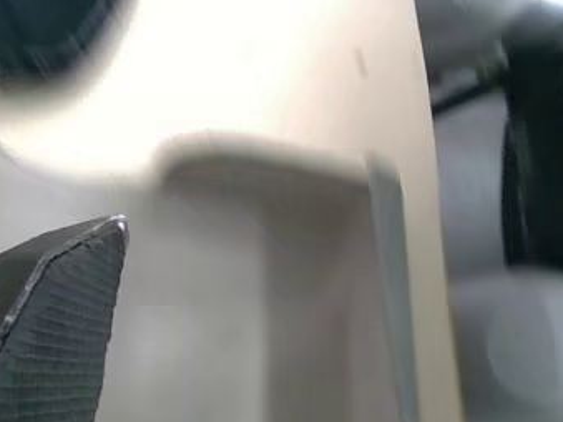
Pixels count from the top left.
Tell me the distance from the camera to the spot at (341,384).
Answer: Estimated at 158 millimeters.
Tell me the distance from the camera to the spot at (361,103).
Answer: Estimated at 191 millimeters.
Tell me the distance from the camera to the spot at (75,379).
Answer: Estimated at 83 millimeters.
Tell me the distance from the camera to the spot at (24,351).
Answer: Estimated at 69 millimeters.
